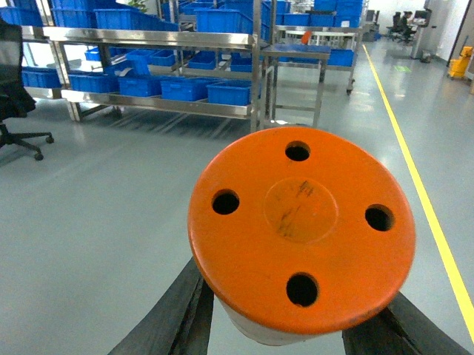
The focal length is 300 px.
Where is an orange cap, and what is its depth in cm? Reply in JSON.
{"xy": [300, 222], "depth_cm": 6.4}
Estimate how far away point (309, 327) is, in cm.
6.1
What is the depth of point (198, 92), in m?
2.610
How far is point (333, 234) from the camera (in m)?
0.064
